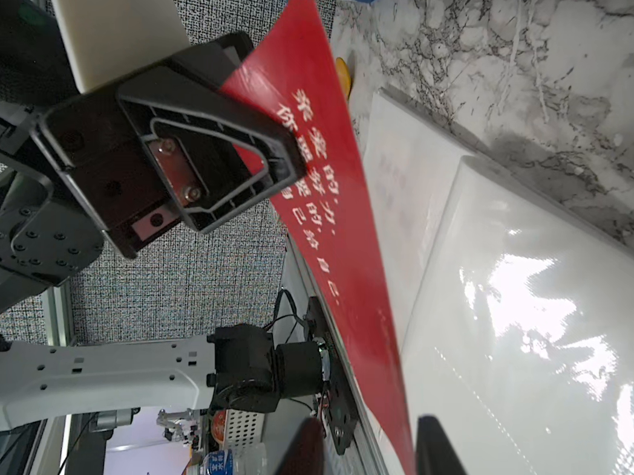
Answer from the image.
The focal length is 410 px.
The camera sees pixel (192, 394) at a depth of 478 millimeters.
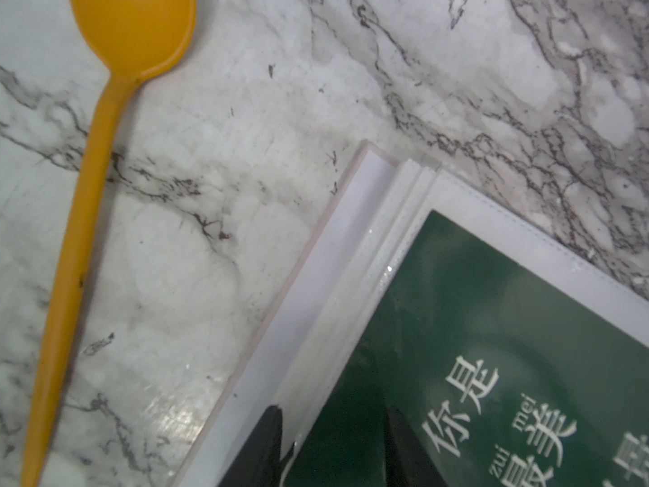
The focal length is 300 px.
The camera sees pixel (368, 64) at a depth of 120 millimeters.
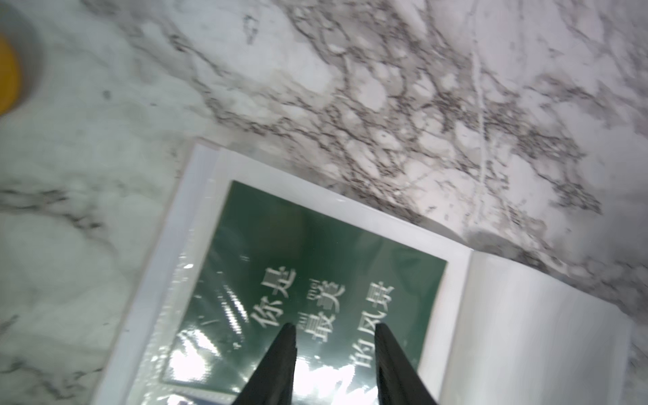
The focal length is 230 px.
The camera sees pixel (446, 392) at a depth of 153 millimeters.
